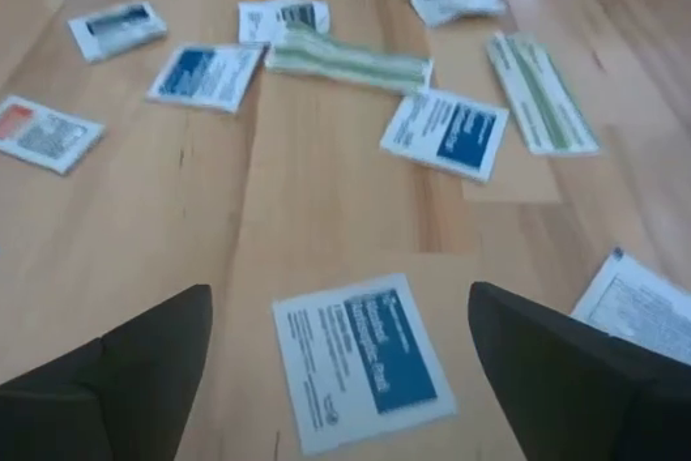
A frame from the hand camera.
end effector centering move for the thin white packet at (41, 135) (inches; count right and up as positive): -5.4, +1.1
camera depth of the thin white packet at (41, 135) (inches): 7.9
